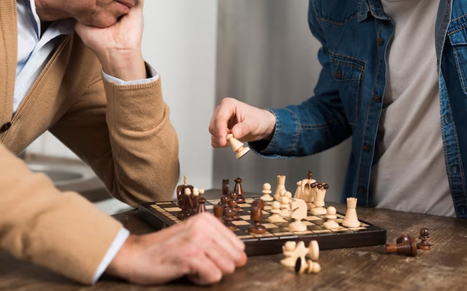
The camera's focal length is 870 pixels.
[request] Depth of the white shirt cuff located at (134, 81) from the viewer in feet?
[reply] Roughly 4.6 ft
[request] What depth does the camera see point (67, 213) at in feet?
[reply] Roughly 3.3 ft
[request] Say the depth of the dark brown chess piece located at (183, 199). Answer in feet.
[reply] Roughly 4.1 ft
